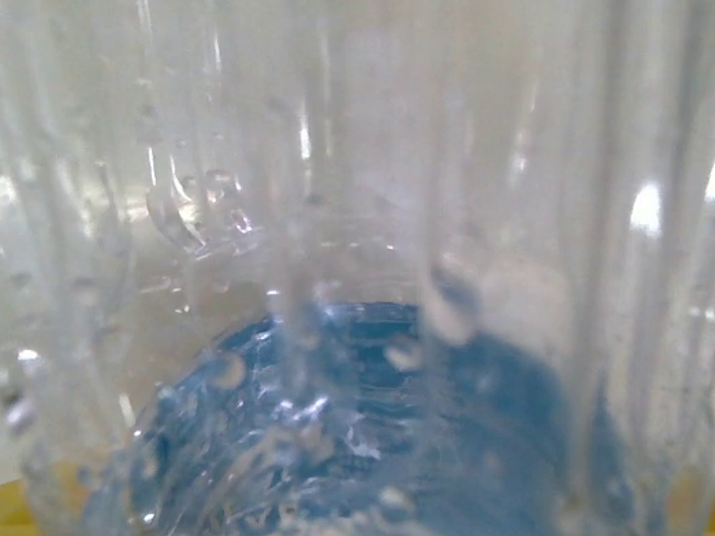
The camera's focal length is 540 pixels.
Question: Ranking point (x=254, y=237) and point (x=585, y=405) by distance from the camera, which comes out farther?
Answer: Point (x=585, y=405)

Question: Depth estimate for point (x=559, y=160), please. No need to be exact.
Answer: 6 inches

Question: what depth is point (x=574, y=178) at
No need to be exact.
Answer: 6 inches

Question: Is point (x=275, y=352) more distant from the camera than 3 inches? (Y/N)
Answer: Y

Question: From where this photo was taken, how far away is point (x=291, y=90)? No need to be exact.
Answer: 5 inches

